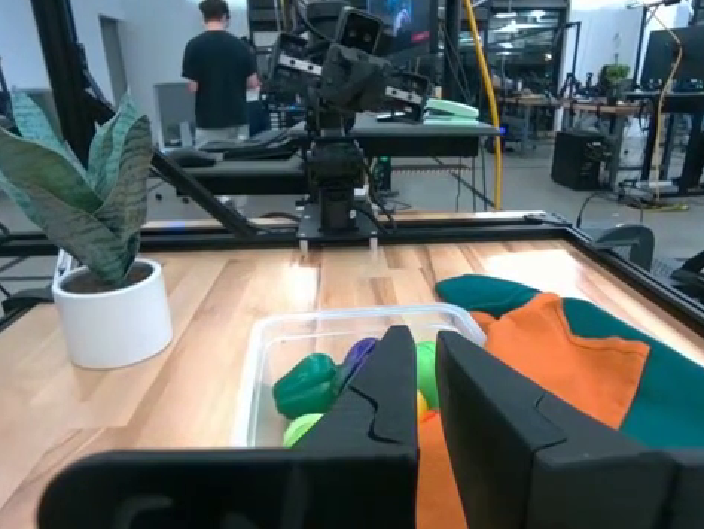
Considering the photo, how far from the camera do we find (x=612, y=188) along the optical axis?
477.5 cm

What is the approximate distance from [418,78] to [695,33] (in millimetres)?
4692

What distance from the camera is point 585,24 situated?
4827 millimetres

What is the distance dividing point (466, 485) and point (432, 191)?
4.13 metres

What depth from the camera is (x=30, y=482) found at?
324 millimetres

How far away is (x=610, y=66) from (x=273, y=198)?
4.91 meters

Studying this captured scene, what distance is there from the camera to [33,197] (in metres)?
0.36

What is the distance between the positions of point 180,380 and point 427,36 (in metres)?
0.83

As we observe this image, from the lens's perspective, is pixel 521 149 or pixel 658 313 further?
pixel 521 149

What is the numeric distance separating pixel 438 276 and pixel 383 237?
0.526 ft

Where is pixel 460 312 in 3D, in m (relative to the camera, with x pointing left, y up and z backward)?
(-0.087, -0.038, -0.382)

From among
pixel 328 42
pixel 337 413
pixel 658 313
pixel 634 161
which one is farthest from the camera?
pixel 634 161

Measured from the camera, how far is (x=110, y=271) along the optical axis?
1.465 feet

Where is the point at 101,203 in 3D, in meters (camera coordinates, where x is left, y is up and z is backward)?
(0.204, 0.050, -0.402)

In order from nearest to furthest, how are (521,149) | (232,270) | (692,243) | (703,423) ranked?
(703,423), (232,270), (692,243), (521,149)

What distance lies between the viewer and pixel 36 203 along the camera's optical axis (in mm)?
363

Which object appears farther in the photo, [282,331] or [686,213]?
[686,213]

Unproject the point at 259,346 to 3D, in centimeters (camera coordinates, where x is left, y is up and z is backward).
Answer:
(6.7, -6.0, -35.5)

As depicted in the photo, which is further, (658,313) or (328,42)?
(328,42)

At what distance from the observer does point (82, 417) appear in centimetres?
38.6

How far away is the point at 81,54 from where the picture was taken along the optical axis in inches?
25.41

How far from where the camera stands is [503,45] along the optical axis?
503.9 cm

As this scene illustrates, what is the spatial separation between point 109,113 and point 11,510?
0.53 metres
